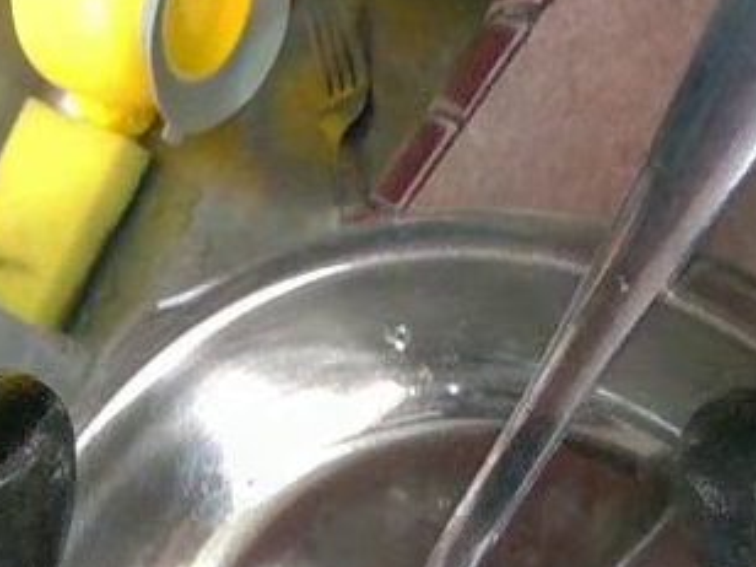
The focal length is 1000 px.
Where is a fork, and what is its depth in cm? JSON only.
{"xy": [337, 42], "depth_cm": 38.7}
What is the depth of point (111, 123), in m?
0.416
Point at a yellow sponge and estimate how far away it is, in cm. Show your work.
Location: (55, 202)
Edge pixels: (0, 306), (90, 126)
Span in the image = √((90 − 0)² + (306 − 126)²) = 201 px
Actual span ≈ 8.6 cm
Depth = focal length × actual span / span in the image = 1000 × 8.6 / 201 = 42.8 cm
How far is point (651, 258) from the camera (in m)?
0.095
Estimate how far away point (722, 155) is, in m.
0.084
